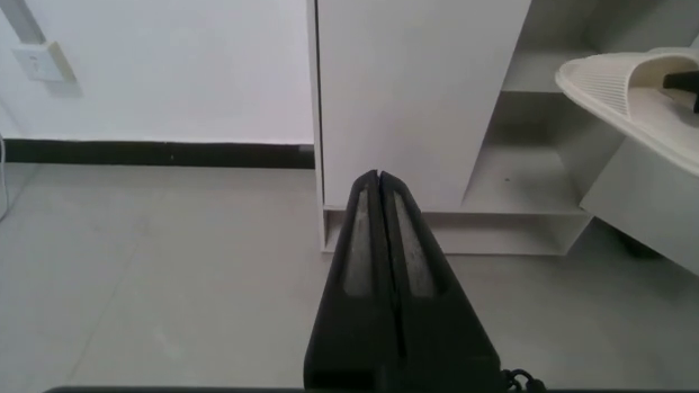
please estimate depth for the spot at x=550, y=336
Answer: approximately 59.9 cm
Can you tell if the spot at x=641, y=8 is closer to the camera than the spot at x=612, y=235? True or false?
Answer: true
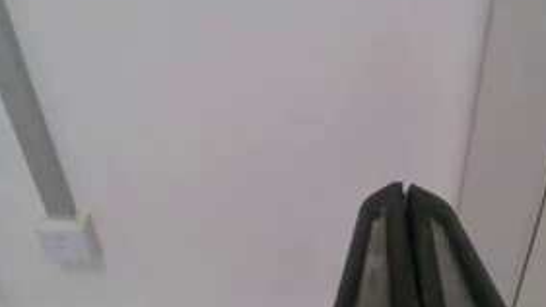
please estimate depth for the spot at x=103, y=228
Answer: approximately 86.0 cm
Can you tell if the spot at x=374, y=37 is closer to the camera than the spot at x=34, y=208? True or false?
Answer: true
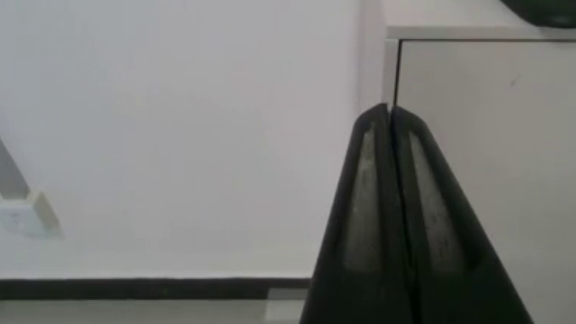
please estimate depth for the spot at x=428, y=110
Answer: approximately 31.1 cm
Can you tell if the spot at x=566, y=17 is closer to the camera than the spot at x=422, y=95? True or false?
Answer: true
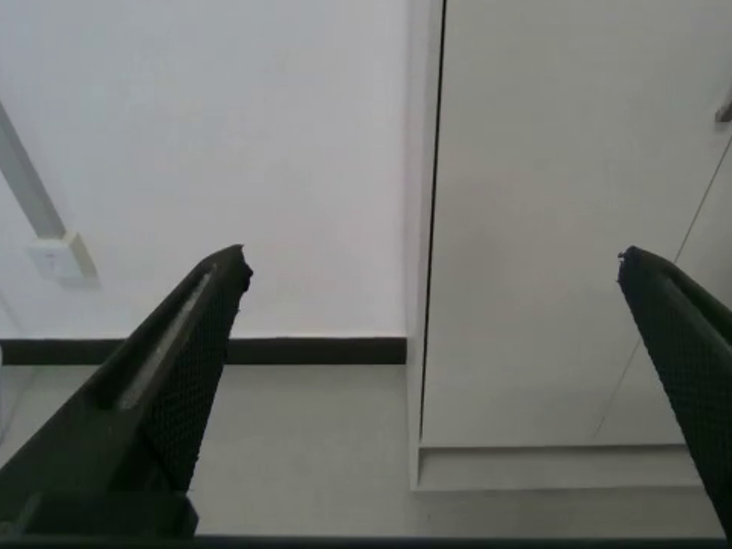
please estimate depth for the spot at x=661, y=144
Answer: approximately 36.0 cm
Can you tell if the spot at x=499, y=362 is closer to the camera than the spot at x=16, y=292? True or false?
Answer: true
